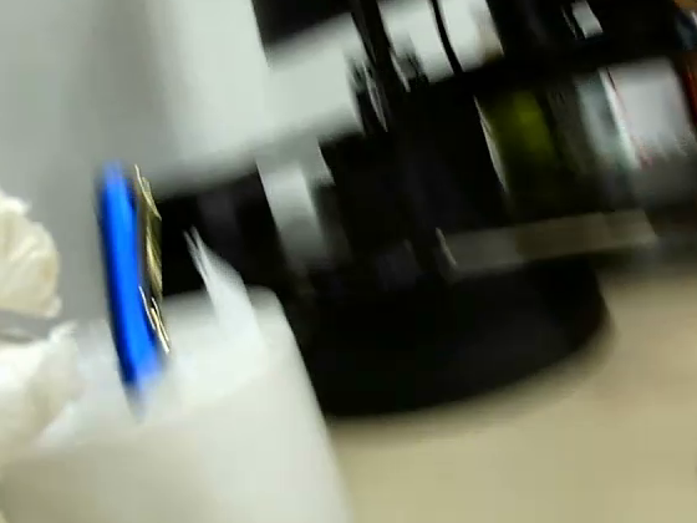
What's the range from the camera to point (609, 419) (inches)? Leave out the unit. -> 8.6
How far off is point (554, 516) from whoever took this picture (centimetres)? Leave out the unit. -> 18.1
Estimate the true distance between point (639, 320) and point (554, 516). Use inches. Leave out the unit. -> 5.0
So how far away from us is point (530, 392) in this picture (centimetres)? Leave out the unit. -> 25.6
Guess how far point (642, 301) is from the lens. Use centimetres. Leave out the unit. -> 29.8
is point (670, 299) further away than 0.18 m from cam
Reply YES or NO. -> YES
